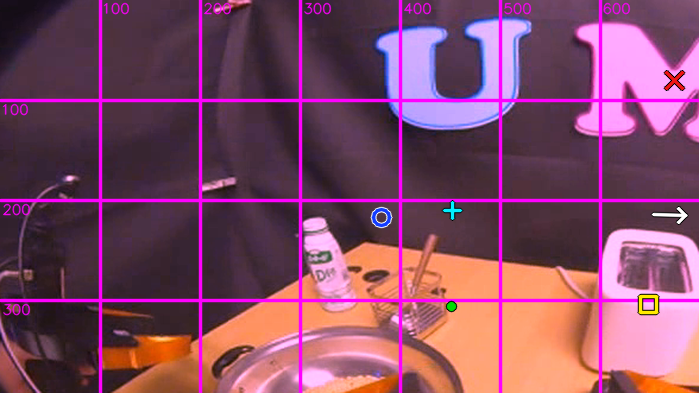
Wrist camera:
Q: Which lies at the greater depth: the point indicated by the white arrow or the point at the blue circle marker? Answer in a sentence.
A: The point at the blue circle marker is further away.
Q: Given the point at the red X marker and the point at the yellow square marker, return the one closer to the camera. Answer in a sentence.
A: The point at the yellow square marker is closest.
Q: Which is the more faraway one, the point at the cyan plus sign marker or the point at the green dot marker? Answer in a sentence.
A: It's the point at the cyan plus sign marker.
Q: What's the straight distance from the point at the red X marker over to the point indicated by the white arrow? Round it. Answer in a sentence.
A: It's about 30 cm.
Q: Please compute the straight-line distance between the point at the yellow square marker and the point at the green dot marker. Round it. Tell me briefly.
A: Close to 33 cm.
